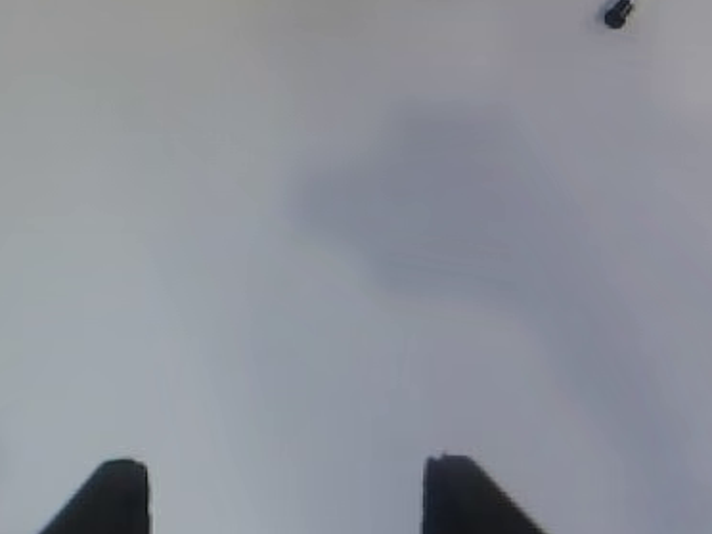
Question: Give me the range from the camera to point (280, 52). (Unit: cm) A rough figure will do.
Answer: roughly 38 cm

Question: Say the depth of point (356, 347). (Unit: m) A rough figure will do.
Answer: roughly 0.35 m

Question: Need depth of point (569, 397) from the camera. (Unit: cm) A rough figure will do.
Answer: roughly 35 cm

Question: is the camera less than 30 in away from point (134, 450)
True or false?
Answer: true

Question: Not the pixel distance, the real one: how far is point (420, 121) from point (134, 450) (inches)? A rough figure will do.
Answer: roughly 7 in

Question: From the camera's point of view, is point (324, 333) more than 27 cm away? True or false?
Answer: true

